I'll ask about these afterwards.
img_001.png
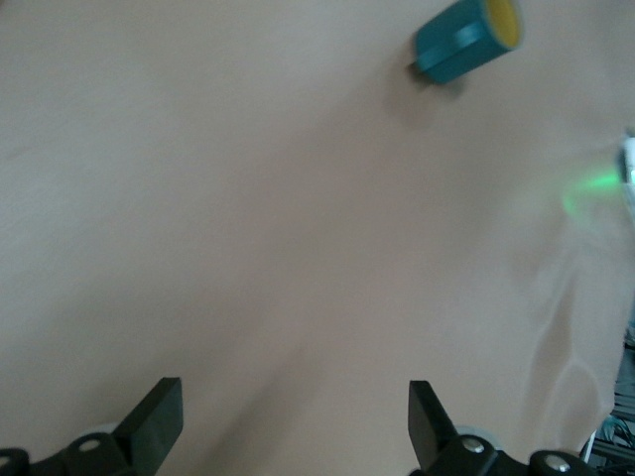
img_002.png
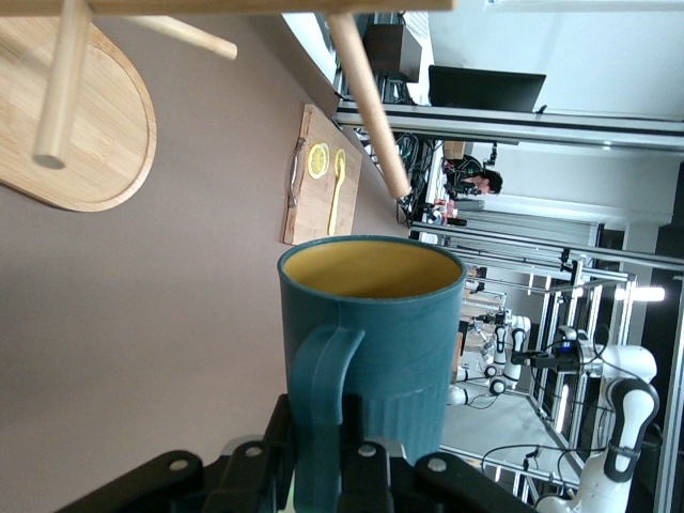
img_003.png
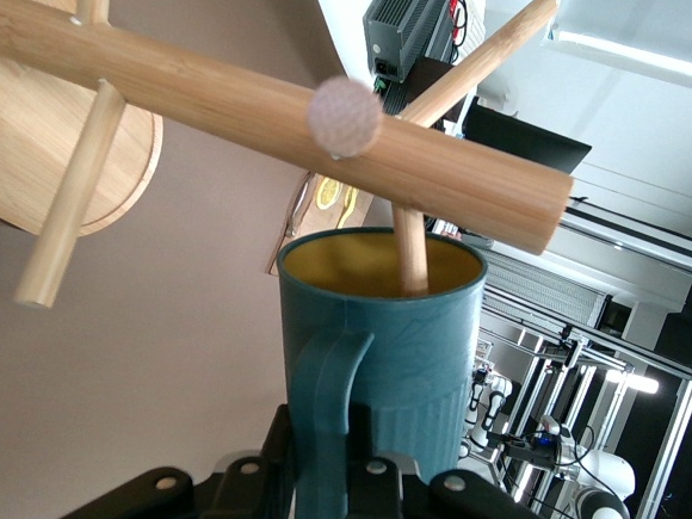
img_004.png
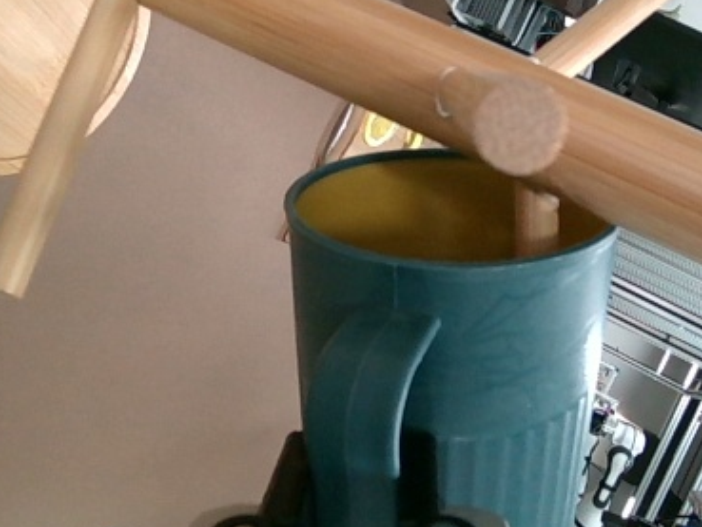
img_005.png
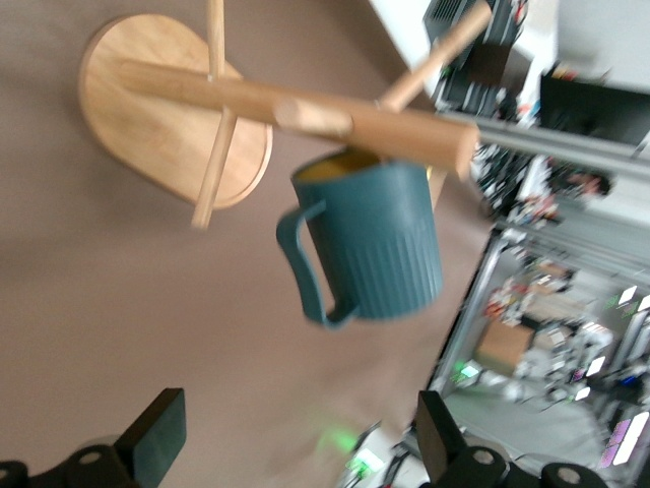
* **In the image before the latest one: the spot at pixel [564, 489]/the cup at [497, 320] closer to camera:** cup at [497, 320]
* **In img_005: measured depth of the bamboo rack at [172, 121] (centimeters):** 36.2
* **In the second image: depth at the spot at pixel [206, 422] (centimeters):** 56.0
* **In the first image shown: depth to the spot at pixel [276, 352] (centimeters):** 31.6
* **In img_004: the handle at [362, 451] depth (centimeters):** 13.4
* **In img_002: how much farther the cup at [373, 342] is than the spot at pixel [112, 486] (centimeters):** 4.2
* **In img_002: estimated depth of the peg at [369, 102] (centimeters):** 17.0
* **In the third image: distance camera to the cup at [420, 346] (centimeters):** 14.1
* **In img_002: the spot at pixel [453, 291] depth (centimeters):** 15.0
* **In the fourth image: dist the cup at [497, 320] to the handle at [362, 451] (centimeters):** 3.4
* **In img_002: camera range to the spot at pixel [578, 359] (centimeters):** 109.1
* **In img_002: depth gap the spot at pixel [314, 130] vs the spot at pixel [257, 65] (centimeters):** 16.9
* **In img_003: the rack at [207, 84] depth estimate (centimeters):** 14.7
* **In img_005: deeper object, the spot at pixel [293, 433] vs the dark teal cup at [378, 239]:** spot at pixel [293, 433]
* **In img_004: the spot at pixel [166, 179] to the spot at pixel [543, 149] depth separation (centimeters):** 36.0
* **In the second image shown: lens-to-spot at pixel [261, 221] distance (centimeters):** 61.9
